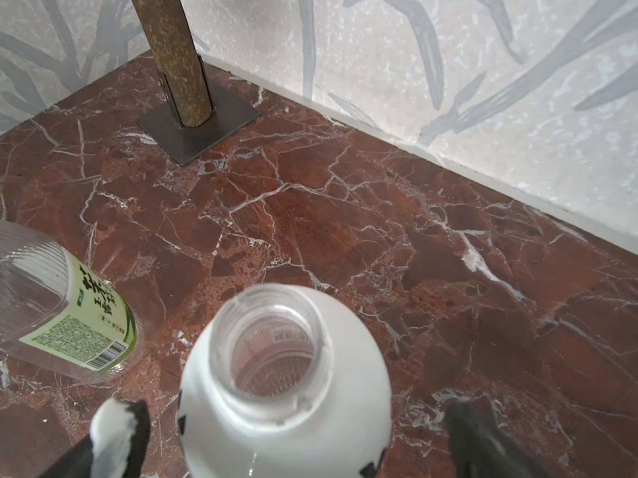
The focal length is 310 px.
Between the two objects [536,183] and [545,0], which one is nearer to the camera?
[545,0]

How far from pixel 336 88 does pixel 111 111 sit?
1.199 feet

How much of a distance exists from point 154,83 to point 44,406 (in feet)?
1.568

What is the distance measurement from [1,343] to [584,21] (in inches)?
19.55

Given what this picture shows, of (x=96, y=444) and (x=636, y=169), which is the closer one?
(x=96, y=444)

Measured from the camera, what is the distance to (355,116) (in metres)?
0.492

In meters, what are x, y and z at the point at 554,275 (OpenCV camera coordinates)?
(0.232, 0.034, 0.332)

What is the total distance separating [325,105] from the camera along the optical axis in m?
0.514

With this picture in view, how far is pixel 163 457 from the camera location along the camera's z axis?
9.57 inches

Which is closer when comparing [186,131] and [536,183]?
[536,183]

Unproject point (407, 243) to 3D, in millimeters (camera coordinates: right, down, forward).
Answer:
(94, 4, 352)

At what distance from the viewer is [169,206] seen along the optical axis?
38.0cm

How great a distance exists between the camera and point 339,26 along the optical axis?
41.6 cm

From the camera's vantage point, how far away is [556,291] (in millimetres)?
323

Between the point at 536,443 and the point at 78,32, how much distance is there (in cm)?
83.8

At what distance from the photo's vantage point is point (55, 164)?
1.384 ft

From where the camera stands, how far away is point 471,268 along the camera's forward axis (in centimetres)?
33.6
